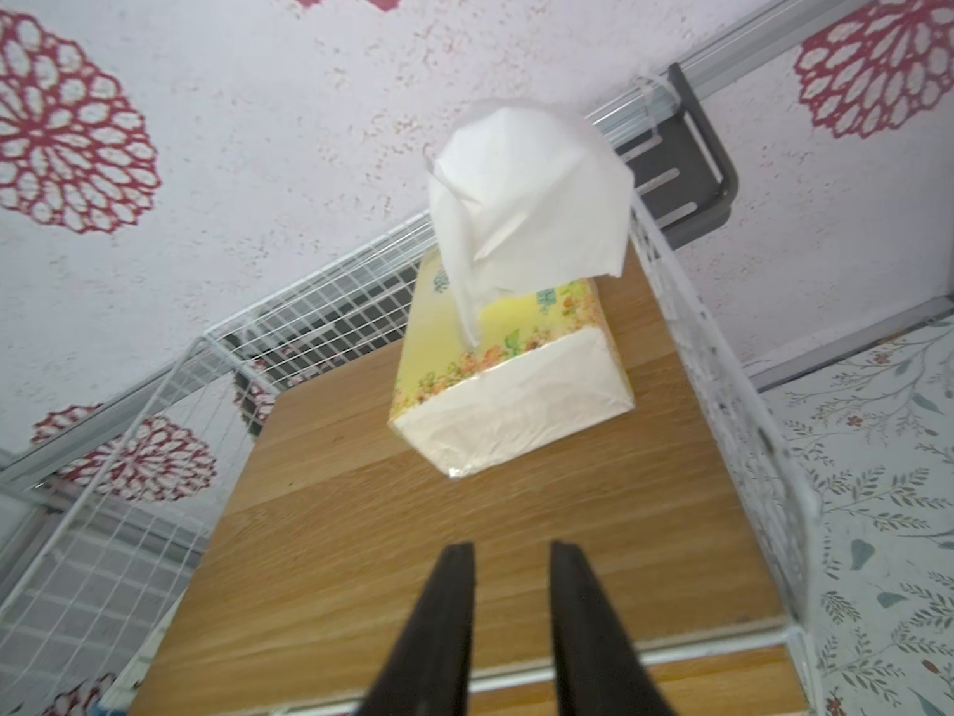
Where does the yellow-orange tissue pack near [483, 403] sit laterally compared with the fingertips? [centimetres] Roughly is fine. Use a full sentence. The left/right gap between the gripper fingers and the yellow-orange tissue pack measures 1 cm left.
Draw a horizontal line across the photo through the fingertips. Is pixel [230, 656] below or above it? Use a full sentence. In the photo, pixel [230, 656] is below the fingertips.
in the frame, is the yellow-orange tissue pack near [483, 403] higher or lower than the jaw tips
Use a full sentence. The yellow-orange tissue pack near [483, 403] is higher in the frame.
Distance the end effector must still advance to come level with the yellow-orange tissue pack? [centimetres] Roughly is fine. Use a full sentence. Measured along the approach axis, the fingertips are short of the yellow-orange tissue pack by 7 cm.
